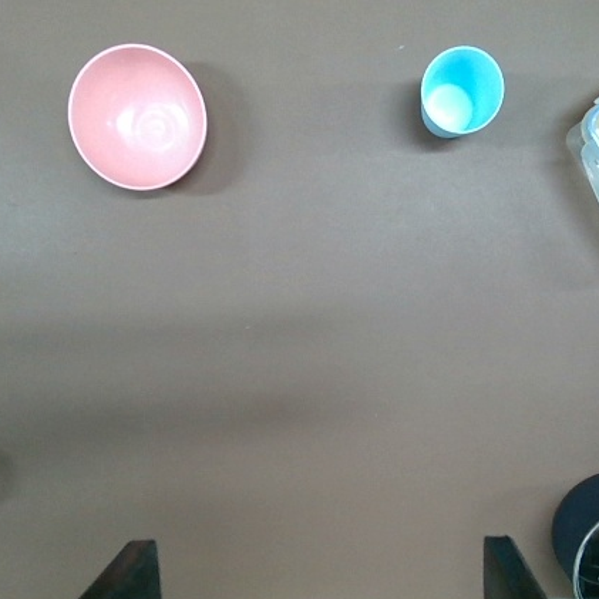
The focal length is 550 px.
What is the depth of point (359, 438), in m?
0.642
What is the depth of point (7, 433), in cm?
63.8
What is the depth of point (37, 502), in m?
0.655
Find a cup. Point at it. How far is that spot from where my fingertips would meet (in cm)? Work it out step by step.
Where the fingertips would meet: pixel (324, 544), depth: about 16.4 cm
Cup: pixel (463, 88), depth: about 56.3 cm
Forward = object depth - fingertip depth = 56.3 - 16.4 = 39.9 cm
Right of the fingertips: about 11.6 cm
Down from the fingertips: about -32.2 cm
Total distance = sqrt(forward^2 + right^2 + down^2) = sqrt(39.9^2 + 11.6^2 + (-32.2)^2) = 52.6 cm
